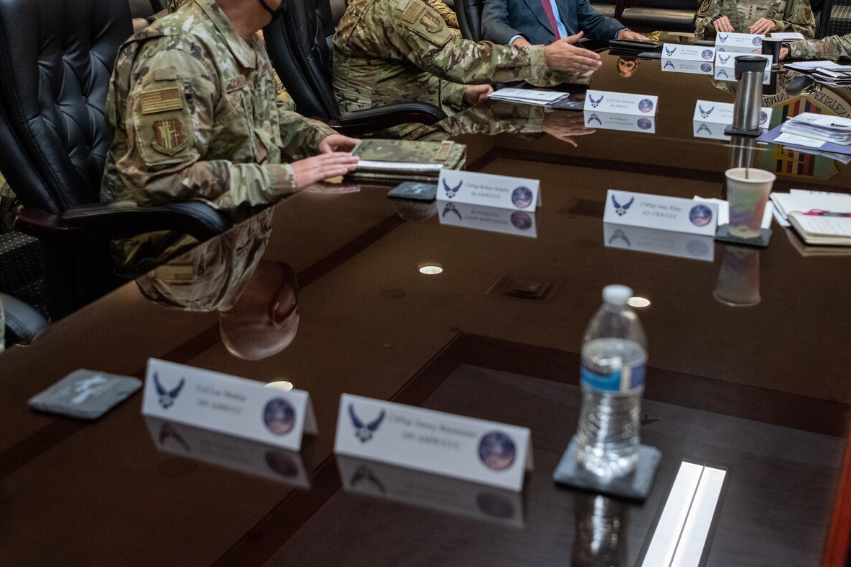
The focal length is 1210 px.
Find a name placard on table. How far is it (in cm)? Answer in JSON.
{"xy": [433, 441], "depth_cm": 134.2}
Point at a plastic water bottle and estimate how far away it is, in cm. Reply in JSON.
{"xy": [610, 387], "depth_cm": 131.3}
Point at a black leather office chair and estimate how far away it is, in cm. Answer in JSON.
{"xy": [58, 119], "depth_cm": 255.7}
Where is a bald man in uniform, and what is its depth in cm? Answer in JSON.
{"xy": [213, 94], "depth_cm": 247.4}
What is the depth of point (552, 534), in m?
1.256
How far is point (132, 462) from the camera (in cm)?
135.7
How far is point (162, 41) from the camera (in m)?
2.432
